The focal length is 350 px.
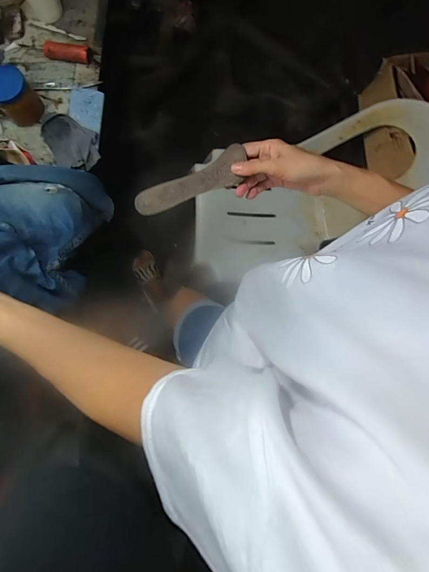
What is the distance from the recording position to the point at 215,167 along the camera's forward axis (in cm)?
44.8

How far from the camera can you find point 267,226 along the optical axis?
962 millimetres

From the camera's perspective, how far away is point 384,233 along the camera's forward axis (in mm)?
258

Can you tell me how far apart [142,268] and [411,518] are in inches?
45.51

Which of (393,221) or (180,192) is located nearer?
(393,221)

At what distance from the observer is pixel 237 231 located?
0.95 meters

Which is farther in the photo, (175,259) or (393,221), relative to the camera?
(175,259)

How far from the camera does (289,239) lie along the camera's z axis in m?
0.96

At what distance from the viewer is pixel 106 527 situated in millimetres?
451

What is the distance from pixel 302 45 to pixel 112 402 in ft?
4.63

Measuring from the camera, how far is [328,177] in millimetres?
423

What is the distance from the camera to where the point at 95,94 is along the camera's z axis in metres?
0.69

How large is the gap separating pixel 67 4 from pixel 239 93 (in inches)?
31.37

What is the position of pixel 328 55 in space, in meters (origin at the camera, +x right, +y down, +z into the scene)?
(0.435, -0.886, 1.254)

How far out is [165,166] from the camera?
1.41 meters

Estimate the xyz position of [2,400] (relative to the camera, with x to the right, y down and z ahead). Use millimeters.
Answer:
(-309, 154, 524)

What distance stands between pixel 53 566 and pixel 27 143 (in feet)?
2.27

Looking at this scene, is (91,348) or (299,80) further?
(299,80)

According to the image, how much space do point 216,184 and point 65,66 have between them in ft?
1.85

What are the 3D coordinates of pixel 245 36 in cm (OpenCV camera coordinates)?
(12.1, -93.0, 115.9)

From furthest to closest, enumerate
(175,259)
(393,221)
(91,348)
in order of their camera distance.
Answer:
(175,259) → (91,348) → (393,221)

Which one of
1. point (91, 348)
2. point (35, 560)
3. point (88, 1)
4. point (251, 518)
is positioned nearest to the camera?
point (251, 518)

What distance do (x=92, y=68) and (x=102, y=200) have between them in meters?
0.32
